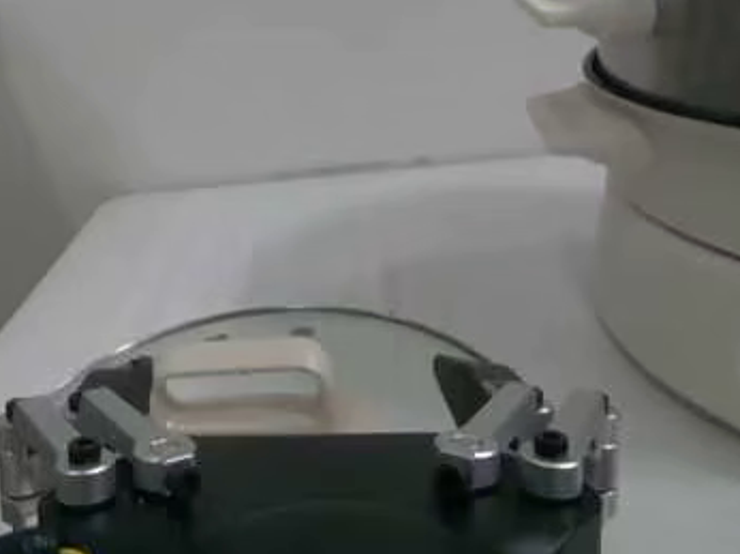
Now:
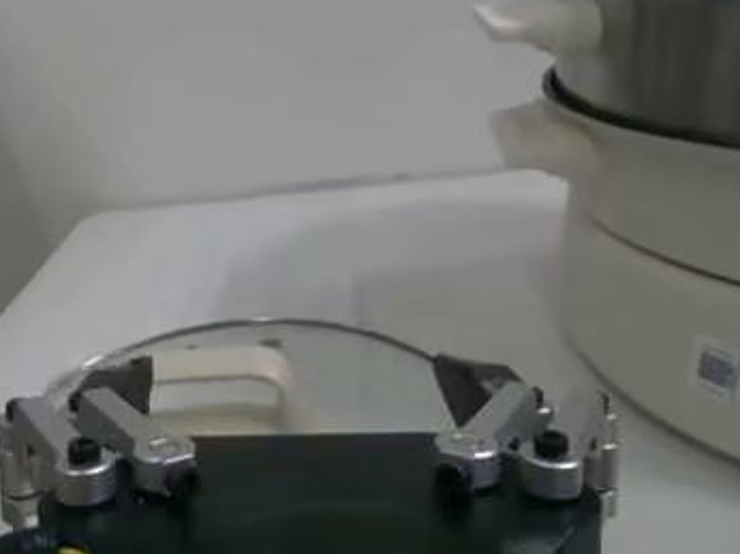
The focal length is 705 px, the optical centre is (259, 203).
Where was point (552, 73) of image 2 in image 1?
[594, 57]
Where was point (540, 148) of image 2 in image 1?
[583, 135]
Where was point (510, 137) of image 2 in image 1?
[550, 123]
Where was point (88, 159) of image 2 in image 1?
[107, 143]
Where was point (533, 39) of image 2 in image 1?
[582, 24]
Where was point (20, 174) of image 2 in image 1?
[38, 158]
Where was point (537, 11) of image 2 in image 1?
out of view
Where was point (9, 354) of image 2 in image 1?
[35, 341]
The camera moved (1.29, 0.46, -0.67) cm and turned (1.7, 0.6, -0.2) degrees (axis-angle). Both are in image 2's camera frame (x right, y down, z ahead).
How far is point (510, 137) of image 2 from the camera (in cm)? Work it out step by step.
Same point in image 1: (550, 123)
Lens distortion: small
Without the rotation = (550, 123) rotated by (-1.7, -0.6, 0.2) degrees = (541, 145)
Parallax in x = 541 - 510 = 31 px
Pixels from centre = 541 - 259 = 282 px
Depth = (focal length * move right - pixels from centre * move ahead) / parallax = (705 * 1.29 - 282 * (-0.67)) / 31 = (909.45 - (-188.94)) / 31 = 1098.39 / 31 = 35.4 cm
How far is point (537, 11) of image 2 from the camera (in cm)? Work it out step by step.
Same point in image 1: out of view, so can't triangulate
Estimated depth ~ 31.7 cm
